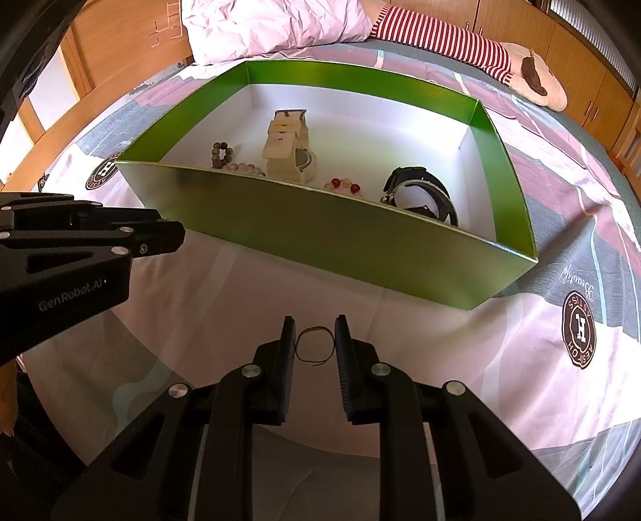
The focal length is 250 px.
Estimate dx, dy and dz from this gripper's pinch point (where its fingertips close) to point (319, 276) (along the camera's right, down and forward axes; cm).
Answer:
(0.1, -2.7, 3.3)

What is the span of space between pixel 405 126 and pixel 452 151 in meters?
0.06

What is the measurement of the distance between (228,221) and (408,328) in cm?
13.2

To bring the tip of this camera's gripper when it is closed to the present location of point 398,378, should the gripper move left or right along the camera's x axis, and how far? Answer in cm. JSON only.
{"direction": "right", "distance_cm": 2.6}

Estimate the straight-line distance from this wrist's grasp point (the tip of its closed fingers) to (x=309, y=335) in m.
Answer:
0.02

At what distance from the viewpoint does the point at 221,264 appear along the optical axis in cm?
16.7

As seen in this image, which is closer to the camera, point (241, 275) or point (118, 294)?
point (118, 294)

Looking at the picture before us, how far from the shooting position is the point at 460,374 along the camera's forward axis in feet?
0.41

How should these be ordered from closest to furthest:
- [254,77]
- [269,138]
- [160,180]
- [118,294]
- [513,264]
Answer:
[118,294], [513,264], [160,180], [269,138], [254,77]

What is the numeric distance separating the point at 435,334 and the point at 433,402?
8.4cm

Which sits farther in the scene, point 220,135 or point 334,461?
point 220,135

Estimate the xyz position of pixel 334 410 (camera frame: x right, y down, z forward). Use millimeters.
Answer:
(10, 84, 121)

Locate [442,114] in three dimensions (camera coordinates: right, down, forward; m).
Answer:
(0.138, -0.161, 0.210)

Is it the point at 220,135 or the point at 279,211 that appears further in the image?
the point at 220,135

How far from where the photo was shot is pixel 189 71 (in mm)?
410

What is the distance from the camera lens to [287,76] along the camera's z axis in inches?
9.02

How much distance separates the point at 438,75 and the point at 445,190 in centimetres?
47.5

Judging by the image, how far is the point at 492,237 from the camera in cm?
13.7

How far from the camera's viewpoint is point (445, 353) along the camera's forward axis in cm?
13.4

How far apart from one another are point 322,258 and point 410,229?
63mm

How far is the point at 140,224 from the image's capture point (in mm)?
101

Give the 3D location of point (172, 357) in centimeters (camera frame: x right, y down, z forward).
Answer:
(-9.5, 6.4, 13.4)

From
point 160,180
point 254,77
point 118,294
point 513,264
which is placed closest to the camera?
point 118,294

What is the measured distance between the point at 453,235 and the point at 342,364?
71 mm

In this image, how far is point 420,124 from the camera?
0.760ft

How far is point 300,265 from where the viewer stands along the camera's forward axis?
0.17m

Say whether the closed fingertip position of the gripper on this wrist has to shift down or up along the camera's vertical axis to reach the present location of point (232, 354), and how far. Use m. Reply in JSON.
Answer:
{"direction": "down", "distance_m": 0.021}
